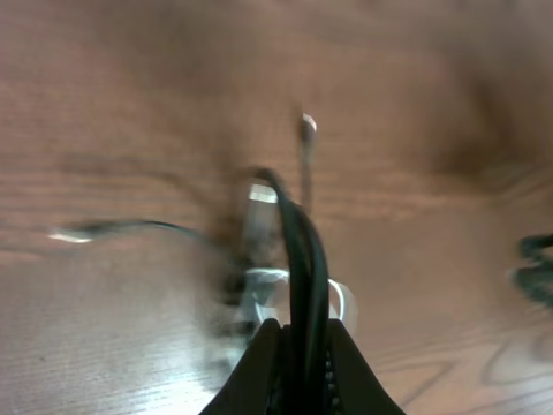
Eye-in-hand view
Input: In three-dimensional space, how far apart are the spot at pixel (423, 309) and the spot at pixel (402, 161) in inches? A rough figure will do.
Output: My estimate is 7 inches.
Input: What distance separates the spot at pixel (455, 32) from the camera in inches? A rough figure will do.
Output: About 17 inches from the camera.
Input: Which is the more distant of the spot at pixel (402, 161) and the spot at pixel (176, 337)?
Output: The spot at pixel (402, 161) is further.
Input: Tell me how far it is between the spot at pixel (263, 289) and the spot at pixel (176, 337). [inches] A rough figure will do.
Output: 3 inches
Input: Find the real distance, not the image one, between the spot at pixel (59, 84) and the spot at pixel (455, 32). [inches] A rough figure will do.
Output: Roughly 17 inches.
